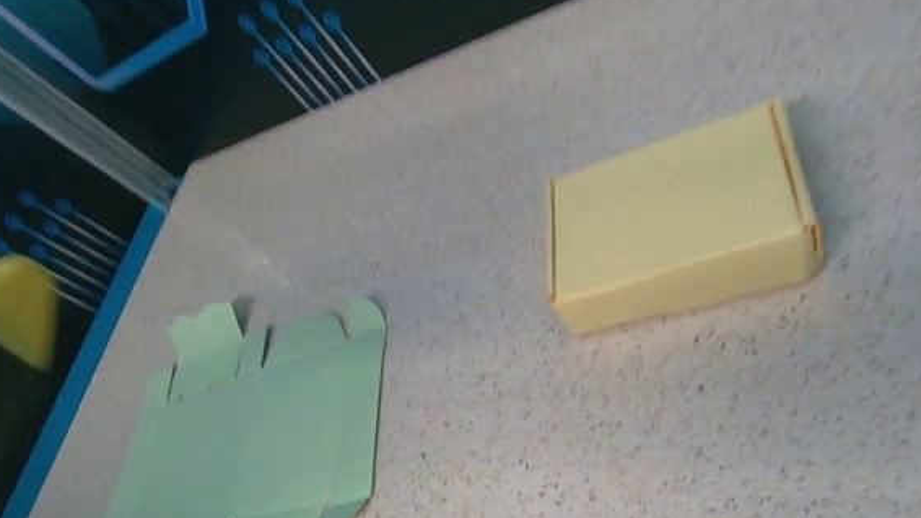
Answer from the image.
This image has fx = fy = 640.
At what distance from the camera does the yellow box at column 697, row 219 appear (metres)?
0.36 metres.
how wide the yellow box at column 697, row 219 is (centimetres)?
Somewhere near 15 centimetres.
